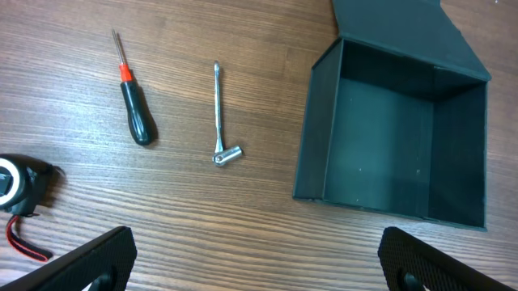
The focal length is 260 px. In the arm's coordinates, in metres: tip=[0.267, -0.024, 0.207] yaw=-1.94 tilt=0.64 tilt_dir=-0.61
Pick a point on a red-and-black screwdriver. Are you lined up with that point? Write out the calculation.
Red-and-black screwdriver: at (139, 116)
Spot straight below the gripper: (224, 204)
Offset right in the image ≈ -0.098 m
Offset up in the image ≈ 0.096 m
Image right, in the arm's axes = (cos(yaw), sin(yaw)) = (cos(-1.94), sin(-1.94)) = (-0.361, -0.933)
Image up, in the arm's axes = (-sin(yaw), cos(yaw)) = (0.933, -0.361)
Move = offset right × image right + offset up × image up = -0.098 × (-0.361, -0.933) + 0.096 × (0.933, -0.361) = (0.125, 0.057) m
New position = tip + move = (0.267, -0.024) + (0.125, 0.057) = (0.392, 0.033) m
Distance to move = √(0.125² + 0.057²) = 0.137 m
Lined up (within 0.02 m)? 0.137 ≥ 0.02, so no
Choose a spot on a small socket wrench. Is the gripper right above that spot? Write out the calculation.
Small socket wrench: at (225, 156)
Spot straight below the gripper: (224, 204)
Offset right in the image ≈ -0.002 m
Offset up in the image ≈ 0.055 m
Image right, in the arm's axes = (cos(yaw), sin(yaw)) = (cos(-1.94), sin(-1.94)) = (-0.361, -0.933)
Image up, in the arm's axes = (-sin(yaw), cos(yaw)) = (0.933, -0.361)
Move = offset right × image right + offset up × image up = -0.002 × (-0.361, -0.933) + 0.055 × (0.933, -0.361) = (0.052, -0.018) m
New position = tip + move = (0.267, -0.024) + (0.052, -0.018) = (0.319, -0.042) m
Distance to move = √(0.052² + (-0.018)²) = 0.055 m
Lined up (within 0.02 m)? 0.055 ≥ 0.02, so no
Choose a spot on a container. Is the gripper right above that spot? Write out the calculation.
Container: at (392, 153)
Spot straight below the gripper: (224, 204)
Offset right in the image ≈ 0.229 m
Offset up in the image ≈ 0.069 m
Image right, in the arm's axes = (cos(yaw), sin(yaw)) = (cos(-1.94), sin(-1.94)) = (-0.361, -0.933)
Image up, in the arm's axes = (-sin(yaw), cos(yaw)) = (0.933, -0.361)
Move = offset right × image right + offset up × image up = 0.229 × (-0.361, -0.933) + 0.069 × (0.933, -0.361) = (-0.018, -0.239) m
New position = tip + move = (0.267, -0.024) + (-0.018, -0.239) = (0.249, -0.263) m
Distance to move = √((-0.018)² + (-0.239)²) = 0.240 m
Lined up (within 0.02 m)? 0.240 ≥ 0.02, so no
